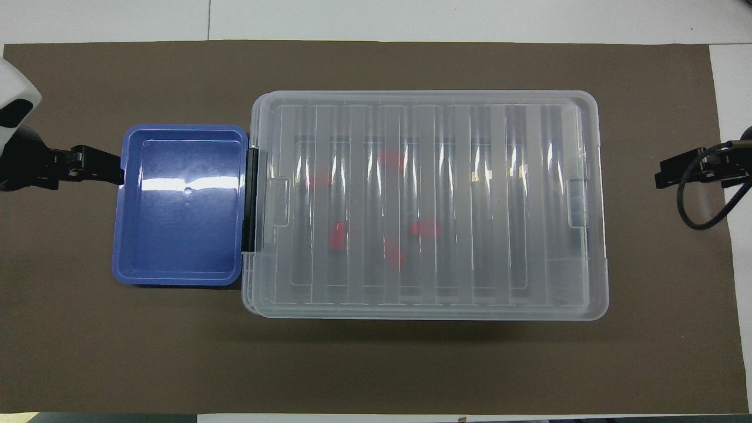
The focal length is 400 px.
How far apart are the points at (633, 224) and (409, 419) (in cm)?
61.7
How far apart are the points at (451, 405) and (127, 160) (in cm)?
84.0
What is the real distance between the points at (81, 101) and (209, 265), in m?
0.47
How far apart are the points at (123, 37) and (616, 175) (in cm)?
114.0
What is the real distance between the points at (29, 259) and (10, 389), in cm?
25.8
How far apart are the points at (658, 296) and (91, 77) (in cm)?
130.7
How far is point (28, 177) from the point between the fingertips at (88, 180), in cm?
13.1
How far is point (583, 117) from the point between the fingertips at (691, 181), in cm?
20.4
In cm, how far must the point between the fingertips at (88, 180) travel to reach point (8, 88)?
20.8
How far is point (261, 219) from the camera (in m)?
0.68
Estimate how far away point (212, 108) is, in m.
0.88
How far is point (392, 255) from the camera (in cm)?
68.3
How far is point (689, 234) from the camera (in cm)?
85.1
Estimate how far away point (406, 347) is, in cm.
82.4
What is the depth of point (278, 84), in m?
0.89
